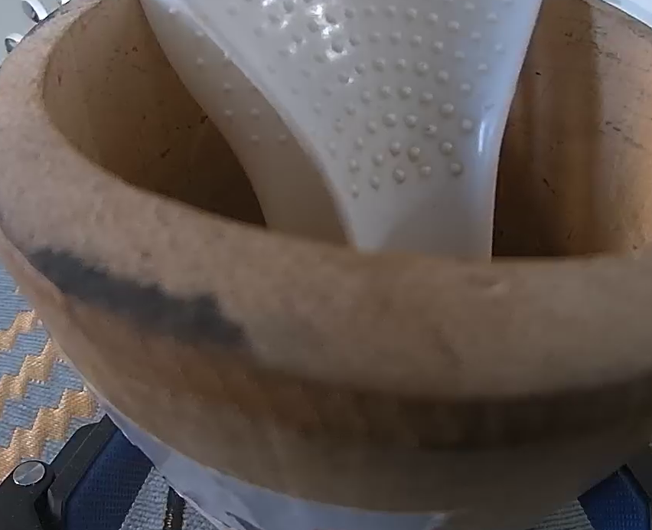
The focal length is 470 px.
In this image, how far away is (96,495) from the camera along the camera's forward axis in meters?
0.073

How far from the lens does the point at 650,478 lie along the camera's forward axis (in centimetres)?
6.6

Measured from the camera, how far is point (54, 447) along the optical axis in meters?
0.126

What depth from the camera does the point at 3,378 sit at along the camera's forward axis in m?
0.143

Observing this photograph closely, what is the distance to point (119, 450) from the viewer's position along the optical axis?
0.271 ft

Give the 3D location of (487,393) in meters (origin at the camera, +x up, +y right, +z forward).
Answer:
(-0.008, 0.010, 0.027)

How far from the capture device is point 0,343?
0.154m

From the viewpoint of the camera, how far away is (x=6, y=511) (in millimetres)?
58

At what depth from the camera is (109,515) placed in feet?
0.251

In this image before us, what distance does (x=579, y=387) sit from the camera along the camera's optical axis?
1.07 inches
